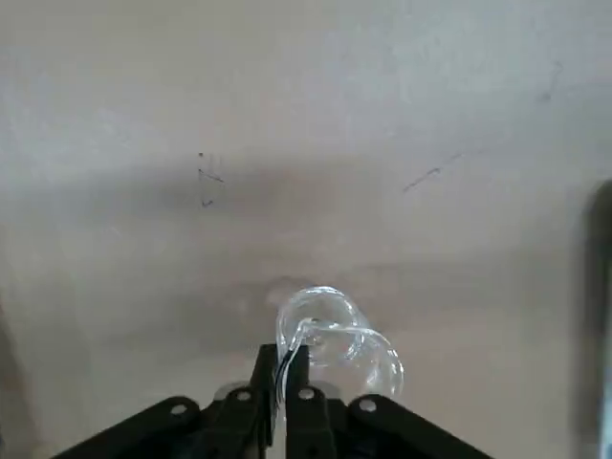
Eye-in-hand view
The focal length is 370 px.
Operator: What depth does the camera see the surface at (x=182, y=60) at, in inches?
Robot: Somewhere near 7.7 inches.
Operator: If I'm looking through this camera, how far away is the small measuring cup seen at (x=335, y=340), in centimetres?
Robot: It's 21.7 centimetres away.
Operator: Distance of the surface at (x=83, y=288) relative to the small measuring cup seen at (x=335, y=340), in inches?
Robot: Around 6.3 inches.
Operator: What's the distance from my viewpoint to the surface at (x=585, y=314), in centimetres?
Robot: It's about 22.4 centimetres away.
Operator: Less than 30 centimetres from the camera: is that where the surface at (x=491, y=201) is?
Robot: yes
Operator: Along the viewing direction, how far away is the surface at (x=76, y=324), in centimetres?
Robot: The camera is 23.9 centimetres from the surface at (x=76, y=324).
